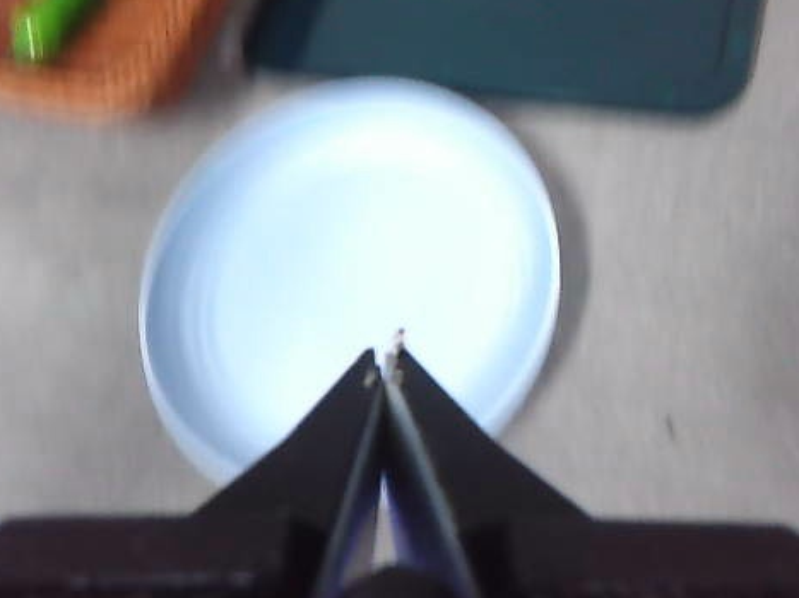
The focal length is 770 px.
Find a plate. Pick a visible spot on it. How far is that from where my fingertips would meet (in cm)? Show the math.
Where the fingertips would meet: pixel (391, 404), depth ≈ 12.3 cm
Plate: pixel (271, 327), depth ≈ 37.4 cm
Forward = object depth - fingertip depth = 37.4 - 12.3 = 25.1 cm
Right of the fingertips ≈ -5.6 cm
Down from the fingertips ≈ 2.3 cm
Straight-line distance = √(forward² + right² + down²) = √(25.1² + (-5.6)² + 2.3²) = 25.8 cm
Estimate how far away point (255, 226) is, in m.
0.401
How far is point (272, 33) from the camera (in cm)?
44.6
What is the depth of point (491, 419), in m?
0.321
